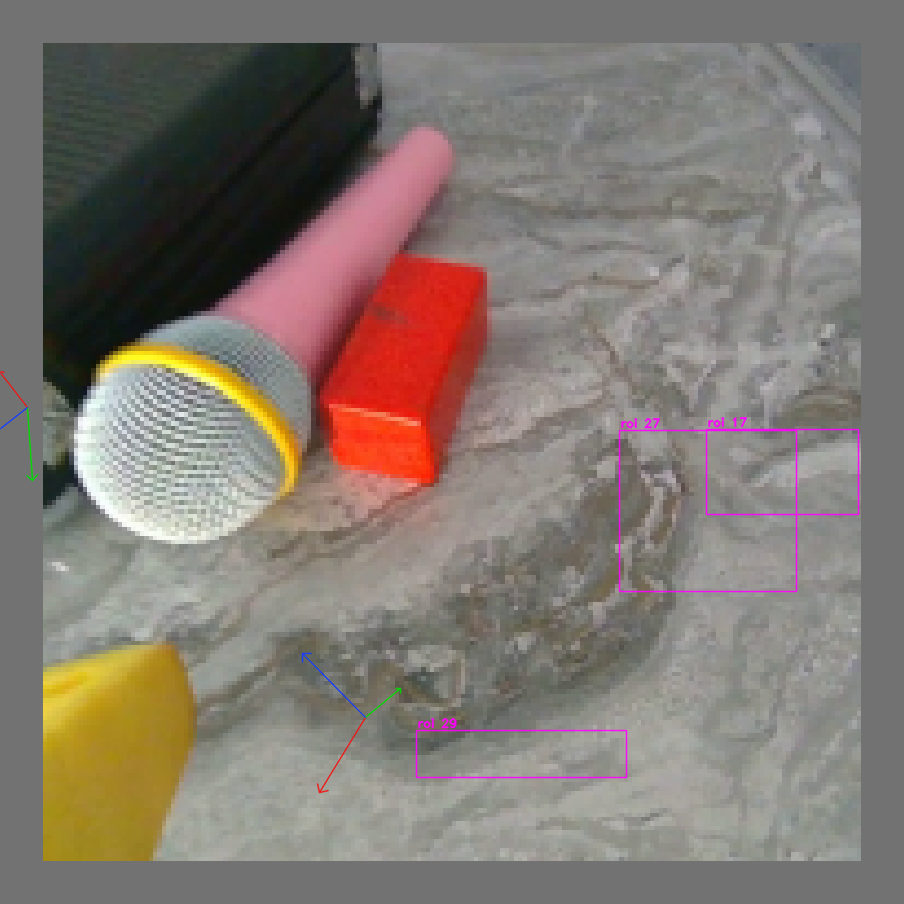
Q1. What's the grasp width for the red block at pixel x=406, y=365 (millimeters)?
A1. 37

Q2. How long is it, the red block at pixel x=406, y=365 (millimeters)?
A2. 65

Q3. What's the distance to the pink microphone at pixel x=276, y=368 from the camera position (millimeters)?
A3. 189

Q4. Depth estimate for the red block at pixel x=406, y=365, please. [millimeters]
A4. 205

